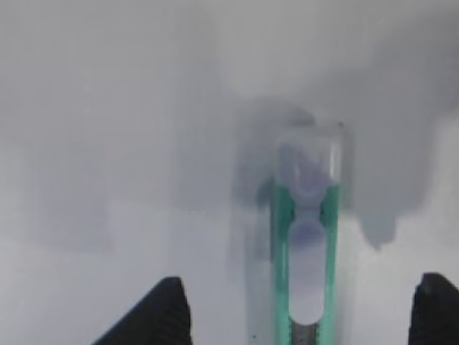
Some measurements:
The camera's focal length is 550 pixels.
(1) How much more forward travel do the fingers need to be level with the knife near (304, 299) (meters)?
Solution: 0.011 m
